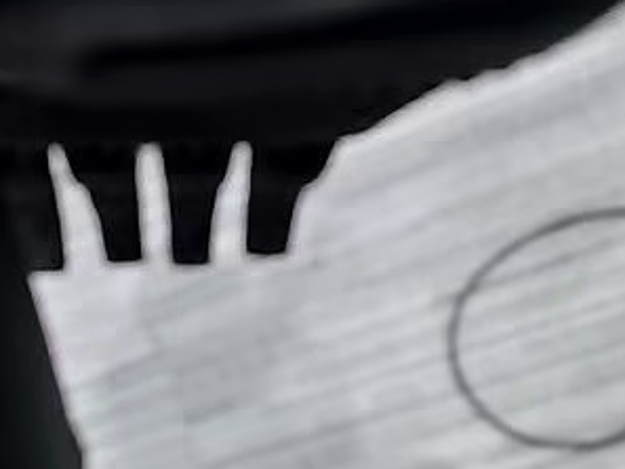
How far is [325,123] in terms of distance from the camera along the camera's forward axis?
77mm

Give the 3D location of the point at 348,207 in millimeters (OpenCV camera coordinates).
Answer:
(32, -26, 643)

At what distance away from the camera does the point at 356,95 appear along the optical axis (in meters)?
0.070

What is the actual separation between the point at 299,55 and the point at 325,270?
573 mm

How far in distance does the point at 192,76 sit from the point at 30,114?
1.8 cm

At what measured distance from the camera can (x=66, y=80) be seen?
0.059 m

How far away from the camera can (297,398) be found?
0.611 metres

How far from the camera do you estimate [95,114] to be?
66 millimetres

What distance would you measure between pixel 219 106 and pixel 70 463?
52mm

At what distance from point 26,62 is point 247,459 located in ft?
1.948

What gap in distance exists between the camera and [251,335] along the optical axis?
0.620 meters

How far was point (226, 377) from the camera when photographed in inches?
24.13

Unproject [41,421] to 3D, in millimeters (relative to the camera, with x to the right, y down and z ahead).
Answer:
(-34, 23, 73)

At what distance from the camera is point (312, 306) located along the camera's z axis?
2.055 feet

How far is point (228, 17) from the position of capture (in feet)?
0.178

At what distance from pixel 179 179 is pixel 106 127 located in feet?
0.160

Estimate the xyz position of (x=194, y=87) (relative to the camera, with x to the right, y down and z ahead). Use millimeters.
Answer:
(-12, -15, 64)
